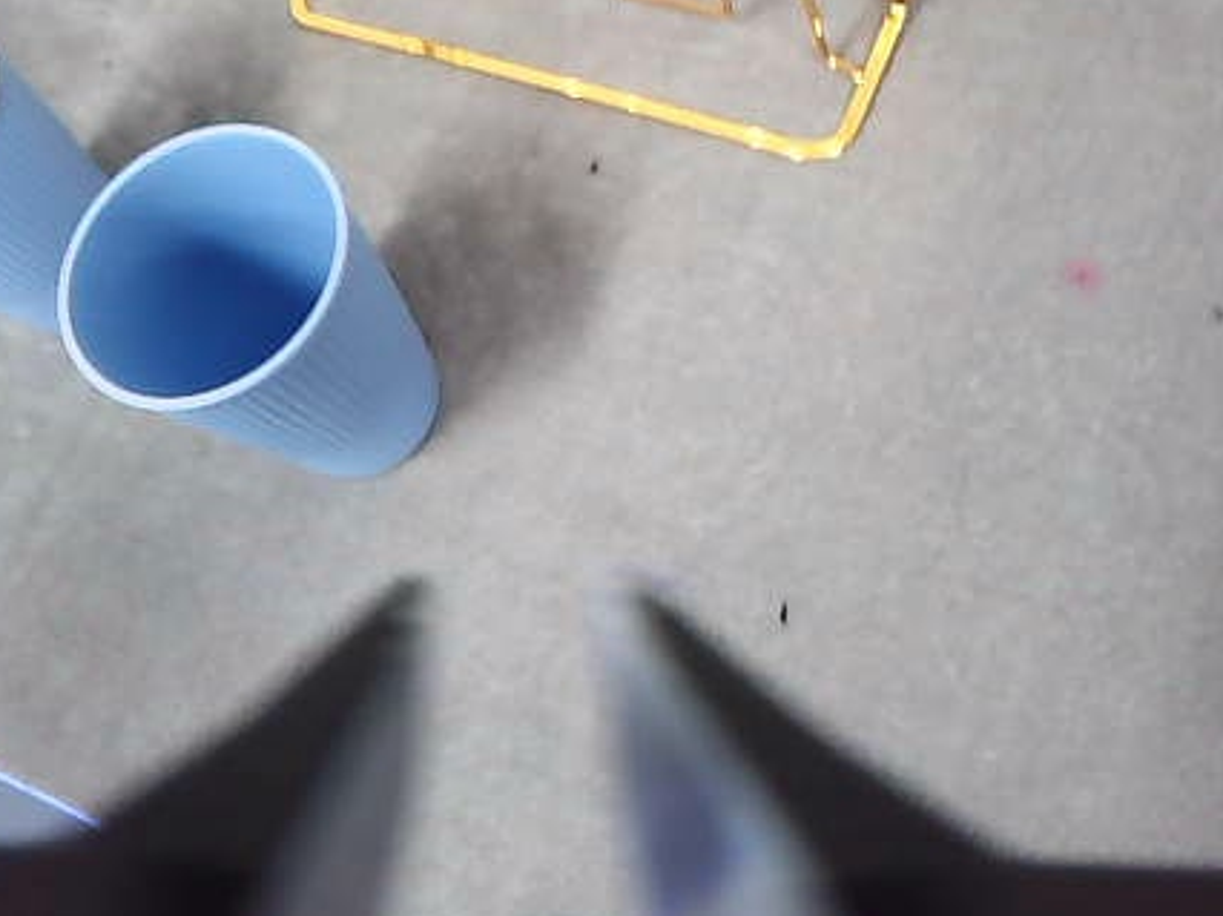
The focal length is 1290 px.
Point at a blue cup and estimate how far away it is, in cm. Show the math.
Pixel: (231, 302)
Edge pixels: (83, 226), (427, 346)
Span in pixels = sqrt((427 - 83)^2 + (346 - 226)^2) = 364 px
True span: about 10.5 cm
Depth = focal length * true span / span in pixels = 1290 * 10.5 / 364 = 37.2 cm
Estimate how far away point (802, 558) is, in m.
0.375
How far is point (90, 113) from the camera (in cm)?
51.5
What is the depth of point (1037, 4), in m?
0.420
